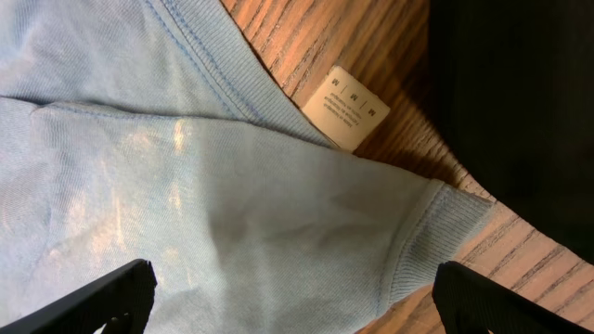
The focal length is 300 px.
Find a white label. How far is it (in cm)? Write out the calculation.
Location: (345, 110)
Edges: (318, 88), (371, 132)
Apparent span = √((371 - 318)² + (132 - 88)²) = 69 px
Physical span ≈ 2.6 cm
Depth = focal length × physical span / apparent span = 300 × 2.6 / 69 = 11.3 cm
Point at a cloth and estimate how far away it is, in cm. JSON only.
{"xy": [170, 168], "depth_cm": 13.2}
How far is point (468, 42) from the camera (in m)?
0.10
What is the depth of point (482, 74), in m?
0.10
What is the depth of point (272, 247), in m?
0.13
